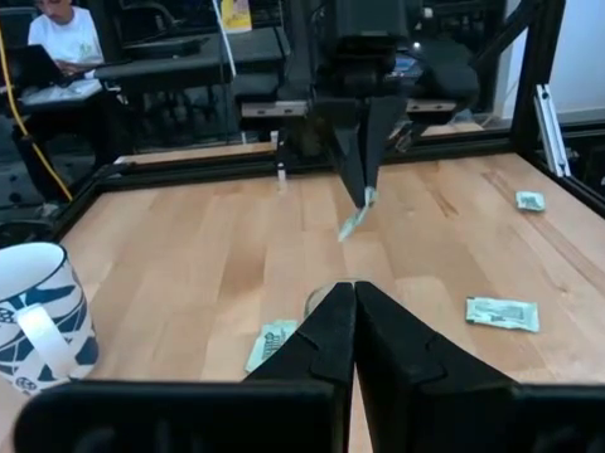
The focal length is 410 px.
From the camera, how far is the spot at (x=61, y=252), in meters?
0.338 m
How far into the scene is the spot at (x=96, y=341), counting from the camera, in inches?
14.7 in
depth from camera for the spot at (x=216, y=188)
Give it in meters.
0.681 m
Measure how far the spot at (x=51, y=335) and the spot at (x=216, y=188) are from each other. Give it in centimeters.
41.9 cm
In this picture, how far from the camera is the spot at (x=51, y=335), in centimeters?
28.7 cm
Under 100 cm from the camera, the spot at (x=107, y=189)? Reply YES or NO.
YES
